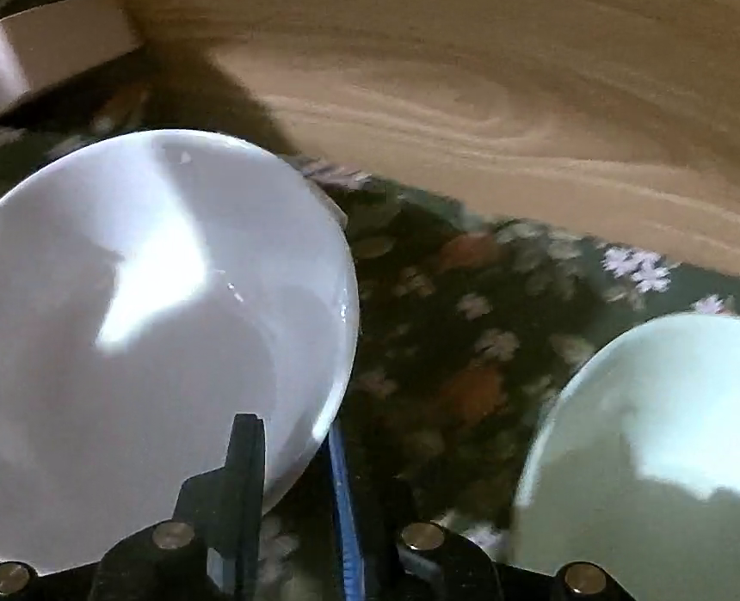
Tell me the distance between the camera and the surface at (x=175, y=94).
0.261 m.
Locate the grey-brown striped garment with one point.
Not in view.
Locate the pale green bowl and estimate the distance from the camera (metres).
(x=708, y=511), 0.154 m
